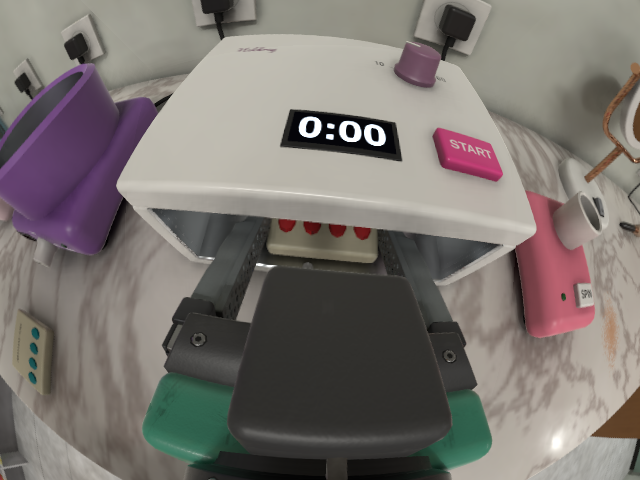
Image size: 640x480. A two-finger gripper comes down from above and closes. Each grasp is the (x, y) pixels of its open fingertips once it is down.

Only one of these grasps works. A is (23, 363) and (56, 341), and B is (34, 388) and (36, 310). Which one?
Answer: B

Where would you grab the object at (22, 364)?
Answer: [[45, 316], [48, 400]]

